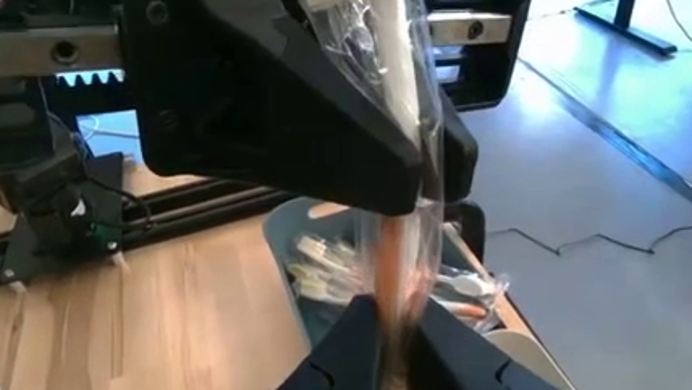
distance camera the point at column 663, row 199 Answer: The point at column 663, row 199 sits about 1811 mm away.
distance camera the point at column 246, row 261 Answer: The point at column 246, row 261 sits about 555 mm away.
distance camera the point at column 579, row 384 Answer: The point at column 579, row 384 sits about 1302 mm away.
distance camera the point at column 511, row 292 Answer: The point at column 511, row 292 sits about 1560 mm away.
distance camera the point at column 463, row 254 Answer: The point at column 463, row 254 sits about 419 mm away.
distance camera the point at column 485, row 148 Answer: The point at column 485, row 148 sits about 2178 mm away.
